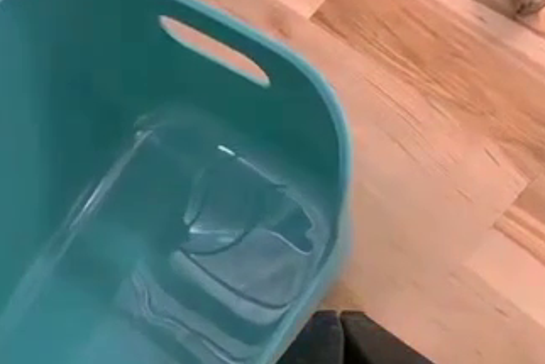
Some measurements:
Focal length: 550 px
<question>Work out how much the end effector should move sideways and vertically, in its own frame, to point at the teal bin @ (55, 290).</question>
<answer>Shift 11.6 cm to the left and 5.1 cm down.</answer>
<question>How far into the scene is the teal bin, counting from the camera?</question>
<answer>Around 24.3 cm.</answer>
